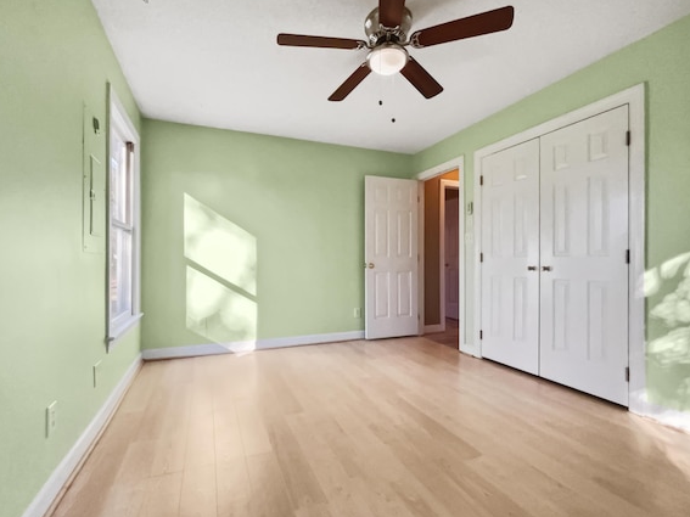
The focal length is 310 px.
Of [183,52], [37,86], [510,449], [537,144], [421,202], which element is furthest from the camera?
[421,202]

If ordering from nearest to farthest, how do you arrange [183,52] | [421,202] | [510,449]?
[510,449]
[183,52]
[421,202]

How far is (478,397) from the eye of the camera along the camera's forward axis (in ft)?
7.63

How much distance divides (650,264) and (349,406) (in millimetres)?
2179

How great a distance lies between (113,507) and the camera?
3.82 ft

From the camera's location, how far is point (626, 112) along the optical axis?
2.24 metres

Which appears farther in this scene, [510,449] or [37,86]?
[510,449]

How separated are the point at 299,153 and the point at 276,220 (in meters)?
0.88

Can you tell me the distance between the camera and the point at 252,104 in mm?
2841

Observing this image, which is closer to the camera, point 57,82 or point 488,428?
point 57,82

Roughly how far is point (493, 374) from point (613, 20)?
2631 millimetres

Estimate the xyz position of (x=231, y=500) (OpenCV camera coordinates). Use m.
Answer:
(-0.48, 1.02, 1.22)

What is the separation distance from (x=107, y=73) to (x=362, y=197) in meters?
2.81

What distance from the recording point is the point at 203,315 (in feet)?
10.7

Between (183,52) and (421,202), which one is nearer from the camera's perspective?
(183,52)

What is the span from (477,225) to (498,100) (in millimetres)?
1167

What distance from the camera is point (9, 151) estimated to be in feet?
3.22

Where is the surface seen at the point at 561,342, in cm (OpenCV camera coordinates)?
(174, 69, 258)

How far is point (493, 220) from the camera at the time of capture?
319cm

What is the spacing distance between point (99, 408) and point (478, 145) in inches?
154

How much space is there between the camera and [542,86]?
2.73 meters

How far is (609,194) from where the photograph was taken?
2321 mm

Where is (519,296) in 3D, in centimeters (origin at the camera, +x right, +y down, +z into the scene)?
(160, 36, 294)
